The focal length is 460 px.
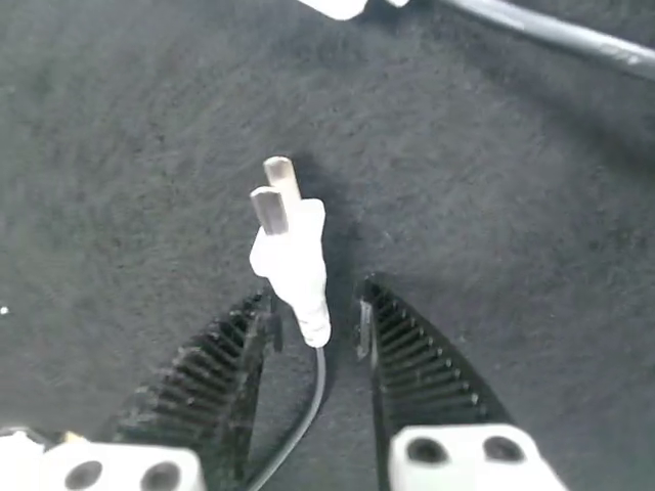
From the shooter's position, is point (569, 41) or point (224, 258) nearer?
point (569, 41)

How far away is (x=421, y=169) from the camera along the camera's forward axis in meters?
0.112

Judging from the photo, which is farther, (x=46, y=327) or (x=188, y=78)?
(x=46, y=327)

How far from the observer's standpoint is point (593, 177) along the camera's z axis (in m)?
0.112

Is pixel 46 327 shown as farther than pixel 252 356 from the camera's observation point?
Yes

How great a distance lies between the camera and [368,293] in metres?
0.126

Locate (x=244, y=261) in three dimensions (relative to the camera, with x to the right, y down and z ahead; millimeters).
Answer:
(-21, 6, 125)

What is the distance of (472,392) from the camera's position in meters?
0.091

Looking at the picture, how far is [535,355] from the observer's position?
13.7cm

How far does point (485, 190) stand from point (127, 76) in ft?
0.287

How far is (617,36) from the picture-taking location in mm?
98

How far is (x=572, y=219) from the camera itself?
11.7cm

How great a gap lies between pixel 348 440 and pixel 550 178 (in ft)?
0.336

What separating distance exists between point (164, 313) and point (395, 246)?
6.8 centimetres

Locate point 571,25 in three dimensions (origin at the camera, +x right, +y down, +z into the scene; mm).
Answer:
(50, -43, 94)

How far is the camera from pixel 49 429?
15.5cm

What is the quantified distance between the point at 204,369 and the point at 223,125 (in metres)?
0.055

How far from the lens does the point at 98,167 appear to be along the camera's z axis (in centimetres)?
11.4

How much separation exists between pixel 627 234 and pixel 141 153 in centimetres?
12.3

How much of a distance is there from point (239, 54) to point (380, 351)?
72 millimetres

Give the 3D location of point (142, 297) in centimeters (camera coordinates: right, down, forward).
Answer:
(-5.0, 1.6, 13.1)
